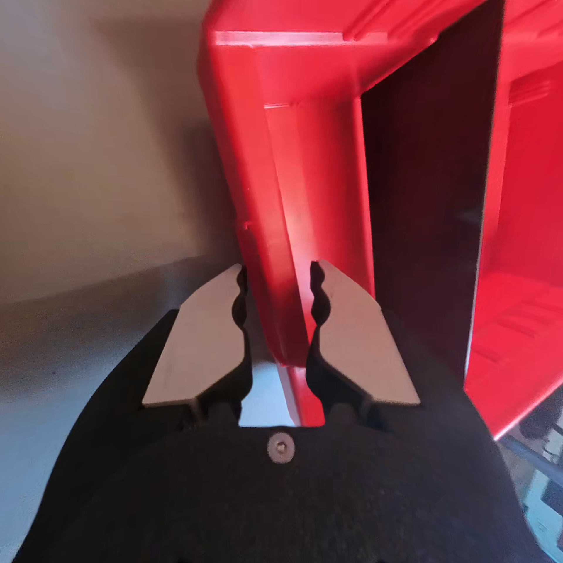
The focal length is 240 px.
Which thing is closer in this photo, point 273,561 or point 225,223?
point 273,561

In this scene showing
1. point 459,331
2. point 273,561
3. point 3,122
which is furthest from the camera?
point 459,331

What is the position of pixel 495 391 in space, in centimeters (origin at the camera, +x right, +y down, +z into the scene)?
(14.4, 7.4, 15.9)

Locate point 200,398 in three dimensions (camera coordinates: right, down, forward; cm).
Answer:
(-2.2, 3.1, 6.3)

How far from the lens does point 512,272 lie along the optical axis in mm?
258

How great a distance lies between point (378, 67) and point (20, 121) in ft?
0.545

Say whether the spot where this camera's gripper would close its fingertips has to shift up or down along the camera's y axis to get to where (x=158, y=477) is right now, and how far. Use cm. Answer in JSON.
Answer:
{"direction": "down", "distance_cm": 4.6}

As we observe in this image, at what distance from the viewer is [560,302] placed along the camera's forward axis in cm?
21.4

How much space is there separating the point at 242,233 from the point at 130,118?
0.251 feet

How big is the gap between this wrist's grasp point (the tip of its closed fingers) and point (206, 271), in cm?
4.6

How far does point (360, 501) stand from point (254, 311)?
0.130m

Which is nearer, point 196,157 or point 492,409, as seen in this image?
point 196,157

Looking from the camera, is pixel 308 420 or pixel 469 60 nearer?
pixel 469 60

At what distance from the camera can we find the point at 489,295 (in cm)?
24.0

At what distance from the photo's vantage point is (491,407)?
151 millimetres

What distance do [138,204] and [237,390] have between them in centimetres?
10.8

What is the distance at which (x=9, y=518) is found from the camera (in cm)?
13.4

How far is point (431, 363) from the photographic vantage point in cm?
7.2

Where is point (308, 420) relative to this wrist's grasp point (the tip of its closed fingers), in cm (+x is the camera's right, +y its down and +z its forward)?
(1.7, 9.5, 0.3)

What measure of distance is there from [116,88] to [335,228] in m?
0.140

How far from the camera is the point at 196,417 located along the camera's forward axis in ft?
0.210

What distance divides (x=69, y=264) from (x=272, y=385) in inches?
5.98

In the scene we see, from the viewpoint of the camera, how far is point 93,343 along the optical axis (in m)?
0.130

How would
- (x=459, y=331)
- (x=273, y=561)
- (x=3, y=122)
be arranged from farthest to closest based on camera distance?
(x=459, y=331)
(x=3, y=122)
(x=273, y=561)

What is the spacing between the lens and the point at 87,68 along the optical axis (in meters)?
0.102

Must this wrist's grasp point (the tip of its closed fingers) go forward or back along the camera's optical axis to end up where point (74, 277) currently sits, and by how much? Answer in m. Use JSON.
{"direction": "back", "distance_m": 0.025}

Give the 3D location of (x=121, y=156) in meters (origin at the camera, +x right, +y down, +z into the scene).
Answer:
(-0.078, -0.061, 0.115)
